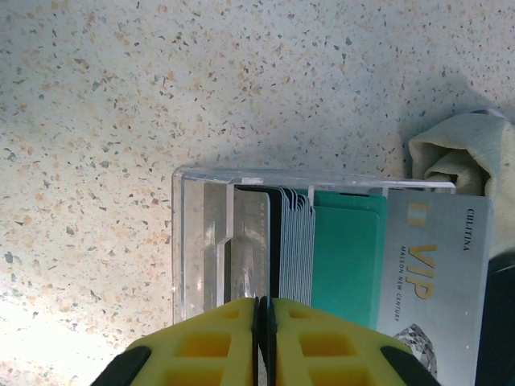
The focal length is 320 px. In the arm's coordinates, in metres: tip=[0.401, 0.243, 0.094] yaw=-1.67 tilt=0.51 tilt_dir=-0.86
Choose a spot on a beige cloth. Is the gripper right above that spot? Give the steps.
Beige cloth: at (467, 150)
Spot straight below the gripper: (206, 247)
Error right in the image ≈ 0.127 m
Error up in the image ≈ 0.051 m
Image right, in the arm's axes = (cos(yaw), sin(yaw)) = (cos(-1.67), sin(-1.67)) = (-0.099, -0.995)
Image up, in the arm's axes = (-sin(yaw), cos(yaw)) = (0.995, -0.099)
Move = error right × image right + error up × image up = 0.127 × (-0.099, -0.995) + 0.051 × (0.995, -0.099) = (0.038, -0.131) m
Goal = tip + move = (0.401, 0.243) + (0.038, -0.131) = (0.439, 0.112) m
Distance to move = √(0.038² + (-0.131)²) = 0.136 m
Lined up (within 0.02 m)? 0.136 ≥ 0.02, so no
